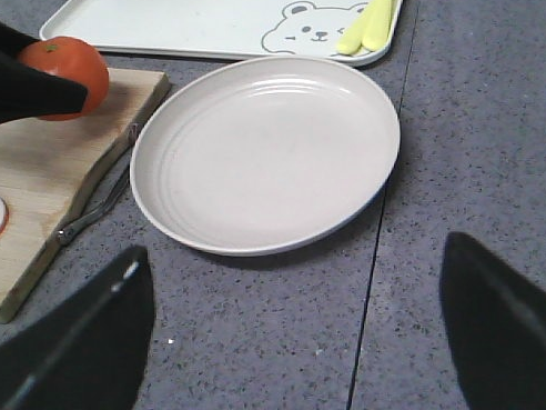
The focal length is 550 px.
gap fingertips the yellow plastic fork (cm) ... 43
